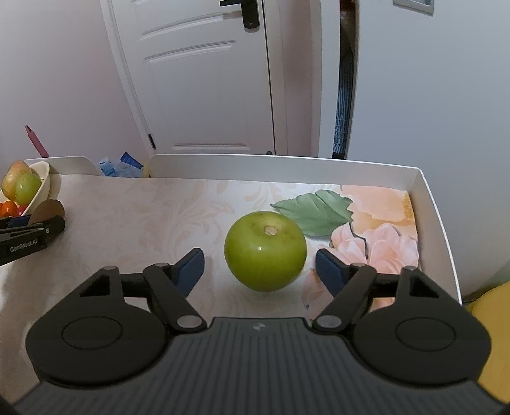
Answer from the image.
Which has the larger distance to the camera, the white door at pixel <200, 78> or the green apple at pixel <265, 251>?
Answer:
the white door
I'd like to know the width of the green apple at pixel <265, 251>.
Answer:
roughly 2.1in
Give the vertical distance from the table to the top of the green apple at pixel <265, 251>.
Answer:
roughly 1.8in
